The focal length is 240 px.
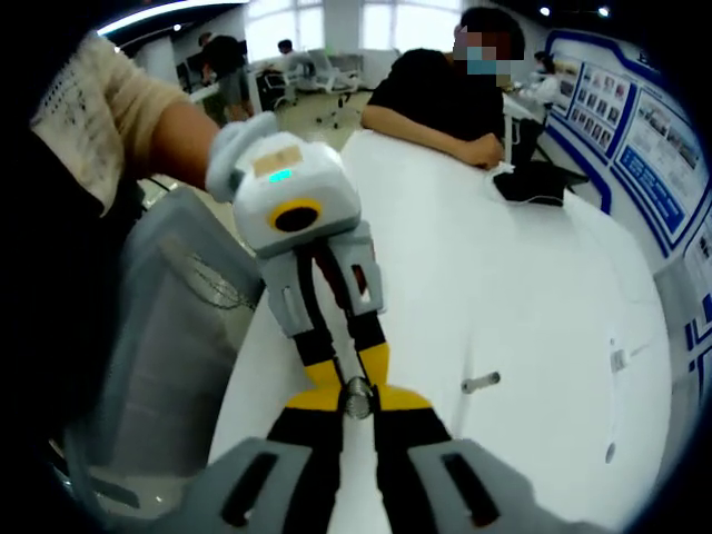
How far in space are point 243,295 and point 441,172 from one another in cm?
42.4

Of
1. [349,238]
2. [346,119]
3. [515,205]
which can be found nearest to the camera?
[349,238]

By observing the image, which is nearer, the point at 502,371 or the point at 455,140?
the point at 502,371

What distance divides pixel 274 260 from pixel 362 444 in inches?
7.23

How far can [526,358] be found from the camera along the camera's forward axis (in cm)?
22.5

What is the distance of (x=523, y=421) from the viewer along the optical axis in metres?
0.18

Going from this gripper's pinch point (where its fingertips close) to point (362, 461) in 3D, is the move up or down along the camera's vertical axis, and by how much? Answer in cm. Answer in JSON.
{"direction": "down", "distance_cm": 11.5}

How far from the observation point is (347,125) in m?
2.34

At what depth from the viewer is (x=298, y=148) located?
0.334ft

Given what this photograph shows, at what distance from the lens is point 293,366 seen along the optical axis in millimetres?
224

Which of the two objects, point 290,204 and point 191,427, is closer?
point 290,204

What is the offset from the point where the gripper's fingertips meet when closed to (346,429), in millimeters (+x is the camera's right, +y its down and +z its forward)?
(-17, 86, 64)

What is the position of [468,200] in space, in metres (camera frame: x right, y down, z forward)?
(0.200, -0.137, 0.382)

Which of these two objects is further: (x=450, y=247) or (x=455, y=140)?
(x=455, y=140)

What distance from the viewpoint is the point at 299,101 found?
3069 millimetres

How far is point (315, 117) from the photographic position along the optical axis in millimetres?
2526

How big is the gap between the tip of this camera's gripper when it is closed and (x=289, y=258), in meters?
0.09

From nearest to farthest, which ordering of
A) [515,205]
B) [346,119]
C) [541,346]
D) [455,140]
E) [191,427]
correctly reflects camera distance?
[191,427], [541,346], [515,205], [455,140], [346,119]

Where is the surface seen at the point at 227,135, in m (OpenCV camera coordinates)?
(-0.074, -0.078, 0.099)

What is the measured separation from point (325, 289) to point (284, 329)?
0.422 ft

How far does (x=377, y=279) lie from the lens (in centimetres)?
15.4

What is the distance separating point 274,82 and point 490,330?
417.8cm

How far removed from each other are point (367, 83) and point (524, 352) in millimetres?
4773

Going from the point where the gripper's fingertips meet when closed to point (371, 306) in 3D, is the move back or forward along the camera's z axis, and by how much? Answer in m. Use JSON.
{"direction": "forward", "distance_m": 0.026}

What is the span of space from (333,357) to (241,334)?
0.23 m

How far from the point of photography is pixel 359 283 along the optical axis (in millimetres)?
157

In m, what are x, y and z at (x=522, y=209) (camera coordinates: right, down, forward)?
(0.332, -0.135, 0.383)
